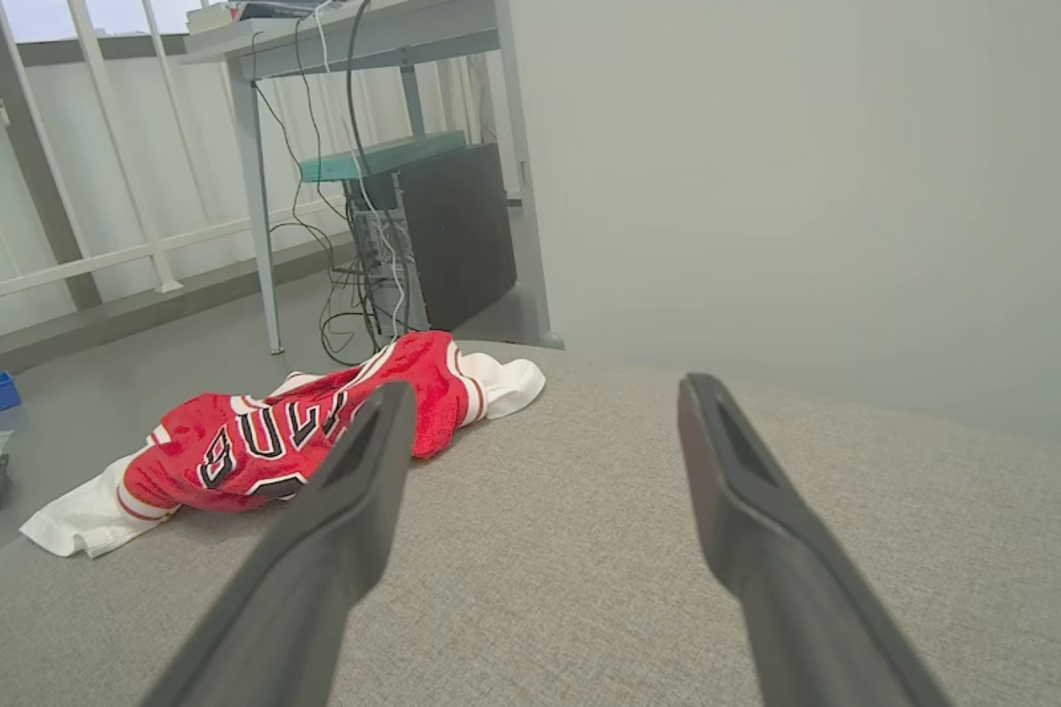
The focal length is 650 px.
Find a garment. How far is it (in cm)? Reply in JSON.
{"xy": [228, 456], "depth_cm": 37.9}
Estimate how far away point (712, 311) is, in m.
0.81
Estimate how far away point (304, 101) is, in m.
2.36
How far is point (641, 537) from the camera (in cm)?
32.8
